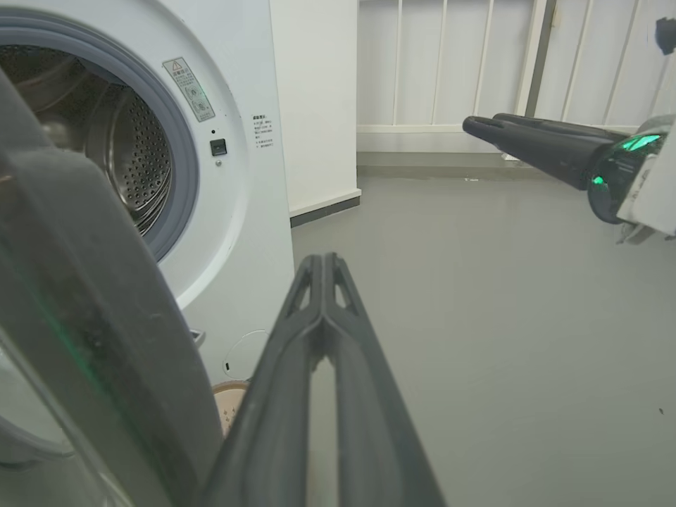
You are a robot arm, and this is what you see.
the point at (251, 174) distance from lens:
0.520 m
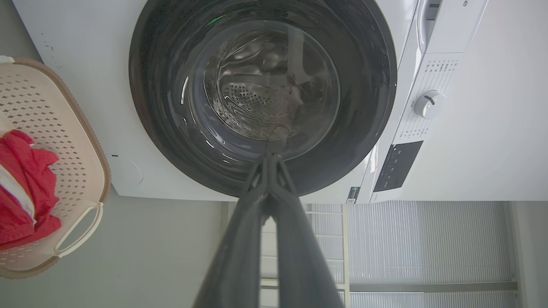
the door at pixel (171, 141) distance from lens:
0.457 m
